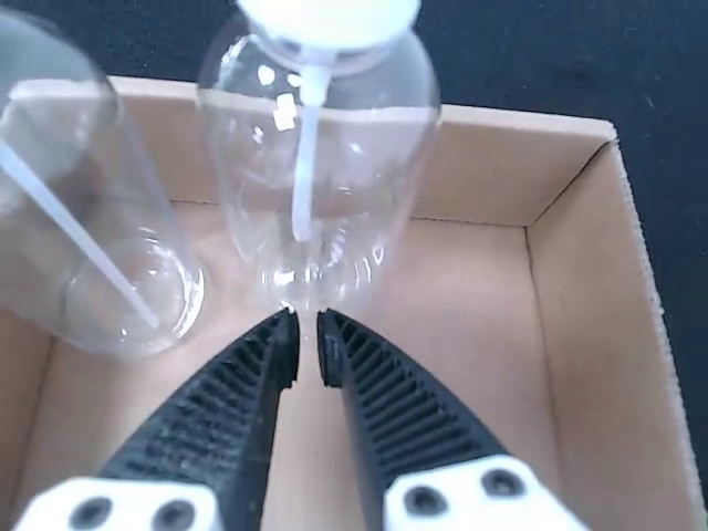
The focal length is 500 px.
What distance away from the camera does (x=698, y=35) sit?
0.222 metres

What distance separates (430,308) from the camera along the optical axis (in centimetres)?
17.2

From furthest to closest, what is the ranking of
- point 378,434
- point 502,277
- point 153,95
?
point 502,277, point 153,95, point 378,434

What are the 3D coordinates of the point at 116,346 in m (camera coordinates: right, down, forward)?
(-0.069, 0.026, 0.151)

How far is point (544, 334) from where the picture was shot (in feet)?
0.543

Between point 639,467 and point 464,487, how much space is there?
2.70 inches

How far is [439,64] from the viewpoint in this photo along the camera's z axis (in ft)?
0.680

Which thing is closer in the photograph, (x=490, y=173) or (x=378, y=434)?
(x=378, y=434)

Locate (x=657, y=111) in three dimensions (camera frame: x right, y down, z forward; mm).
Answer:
(128, -61, 207)

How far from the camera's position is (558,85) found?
8.24 inches

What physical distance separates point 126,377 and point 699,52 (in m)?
0.263

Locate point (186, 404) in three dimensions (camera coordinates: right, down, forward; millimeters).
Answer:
(-30, 27, 94)

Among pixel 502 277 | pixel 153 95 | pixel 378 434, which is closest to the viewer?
pixel 378 434

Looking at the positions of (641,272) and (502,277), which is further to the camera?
(502,277)

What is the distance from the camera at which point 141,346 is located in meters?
0.155

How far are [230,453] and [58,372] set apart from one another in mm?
95

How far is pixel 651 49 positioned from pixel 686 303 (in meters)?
0.117

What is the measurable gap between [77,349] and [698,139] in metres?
0.240

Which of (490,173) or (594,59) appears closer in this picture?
(490,173)

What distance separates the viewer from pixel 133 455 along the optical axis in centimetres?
8.3

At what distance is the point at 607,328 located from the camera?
133mm

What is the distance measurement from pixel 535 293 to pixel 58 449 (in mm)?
156

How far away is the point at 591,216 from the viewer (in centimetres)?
14.2
